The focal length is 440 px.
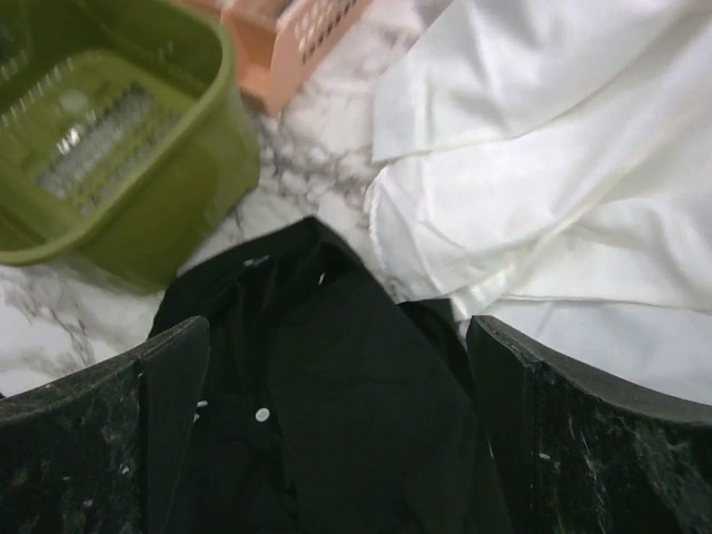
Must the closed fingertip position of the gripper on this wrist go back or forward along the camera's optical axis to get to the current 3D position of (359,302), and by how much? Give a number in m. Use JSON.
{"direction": "forward", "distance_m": 0.216}

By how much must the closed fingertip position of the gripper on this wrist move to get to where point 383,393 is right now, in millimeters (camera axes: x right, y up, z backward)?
(24, -65, -143)

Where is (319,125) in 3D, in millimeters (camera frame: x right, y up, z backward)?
(-48, 179, -546)

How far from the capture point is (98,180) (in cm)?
52.2

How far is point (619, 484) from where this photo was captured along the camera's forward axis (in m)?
0.066

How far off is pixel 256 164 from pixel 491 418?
431 mm

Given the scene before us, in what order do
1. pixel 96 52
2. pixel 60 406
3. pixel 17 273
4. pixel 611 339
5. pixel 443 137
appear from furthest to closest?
pixel 96 52, pixel 17 273, pixel 443 137, pixel 611 339, pixel 60 406

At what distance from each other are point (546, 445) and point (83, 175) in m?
0.593

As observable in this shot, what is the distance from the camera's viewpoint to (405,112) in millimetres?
456

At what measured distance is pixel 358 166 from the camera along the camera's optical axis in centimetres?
51.8

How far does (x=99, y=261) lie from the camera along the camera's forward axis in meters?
0.367

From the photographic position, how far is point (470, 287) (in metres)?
0.389

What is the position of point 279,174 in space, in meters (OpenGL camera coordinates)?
(-0.094, 0.114, -0.525)

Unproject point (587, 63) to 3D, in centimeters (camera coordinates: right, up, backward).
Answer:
(18.5, 16.5, -34.8)

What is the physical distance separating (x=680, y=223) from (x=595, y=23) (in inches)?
6.44

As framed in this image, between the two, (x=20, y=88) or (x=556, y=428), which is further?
(x=20, y=88)

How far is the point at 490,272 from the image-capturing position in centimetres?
37.7

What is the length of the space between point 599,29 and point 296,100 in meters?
0.353

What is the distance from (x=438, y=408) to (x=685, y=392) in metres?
0.171

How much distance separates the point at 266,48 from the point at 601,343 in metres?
0.473

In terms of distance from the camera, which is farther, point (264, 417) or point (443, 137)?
point (443, 137)

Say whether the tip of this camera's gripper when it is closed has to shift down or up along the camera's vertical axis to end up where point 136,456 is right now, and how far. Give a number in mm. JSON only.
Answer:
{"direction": "down", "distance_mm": 24}

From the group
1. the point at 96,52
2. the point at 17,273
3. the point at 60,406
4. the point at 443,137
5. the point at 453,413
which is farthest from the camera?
the point at 96,52

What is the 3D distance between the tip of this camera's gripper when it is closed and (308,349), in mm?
201

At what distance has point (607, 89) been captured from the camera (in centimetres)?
36.9

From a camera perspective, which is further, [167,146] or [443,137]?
[443,137]

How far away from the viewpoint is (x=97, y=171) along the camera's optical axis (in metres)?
0.526
